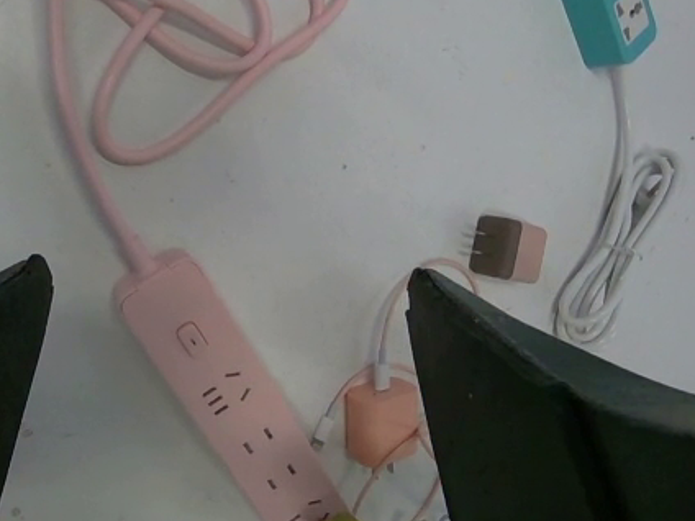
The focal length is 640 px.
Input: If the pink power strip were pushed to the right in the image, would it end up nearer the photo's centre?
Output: yes
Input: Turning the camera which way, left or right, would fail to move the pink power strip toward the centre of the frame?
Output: right
